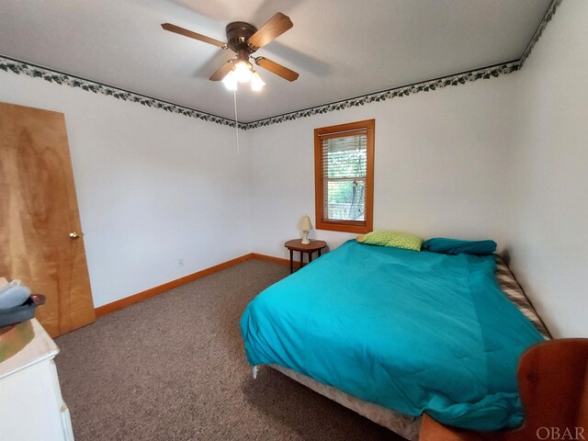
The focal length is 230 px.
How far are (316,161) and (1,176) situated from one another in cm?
303

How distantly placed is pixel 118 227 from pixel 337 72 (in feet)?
9.10

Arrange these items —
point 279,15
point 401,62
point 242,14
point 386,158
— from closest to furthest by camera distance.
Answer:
point 279,15 → point 242,14 → point 401,62 → point 386,158

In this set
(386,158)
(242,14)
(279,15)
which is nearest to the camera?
(279,15)

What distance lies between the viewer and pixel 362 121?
2922mm

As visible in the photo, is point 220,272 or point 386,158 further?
point 220,272

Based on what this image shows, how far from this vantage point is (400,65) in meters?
2.12

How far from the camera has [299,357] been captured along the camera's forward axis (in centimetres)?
127

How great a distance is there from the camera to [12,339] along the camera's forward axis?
3.01ft

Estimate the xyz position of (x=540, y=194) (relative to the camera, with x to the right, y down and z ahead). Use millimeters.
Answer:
(1600, -170, 1521)

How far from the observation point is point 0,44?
1.68 metres

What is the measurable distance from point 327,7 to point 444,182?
202 cm

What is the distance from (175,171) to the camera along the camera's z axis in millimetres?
3027

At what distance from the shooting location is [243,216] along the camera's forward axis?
13.4 ft

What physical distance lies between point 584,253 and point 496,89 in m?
1.95

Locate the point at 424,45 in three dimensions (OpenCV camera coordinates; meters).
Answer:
(1.00, -1.35, 1.80)

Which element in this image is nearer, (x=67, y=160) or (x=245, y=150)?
(x=67, y=160)

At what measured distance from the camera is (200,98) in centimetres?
279

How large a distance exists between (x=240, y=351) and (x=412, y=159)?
8.60 ft

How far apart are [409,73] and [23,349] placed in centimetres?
317

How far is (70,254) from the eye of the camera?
85.0 inches

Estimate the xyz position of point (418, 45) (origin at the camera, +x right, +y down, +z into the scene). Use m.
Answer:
(0.96, -1.35, 1.80)

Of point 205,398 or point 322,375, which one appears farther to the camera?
point 205,398
